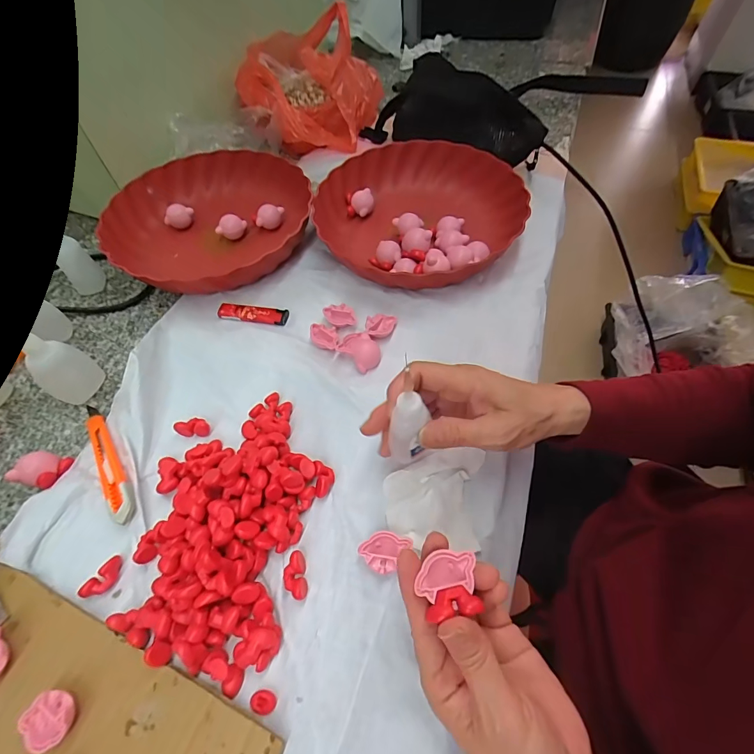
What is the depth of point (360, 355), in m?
0.38
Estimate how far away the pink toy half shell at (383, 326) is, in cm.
40.7
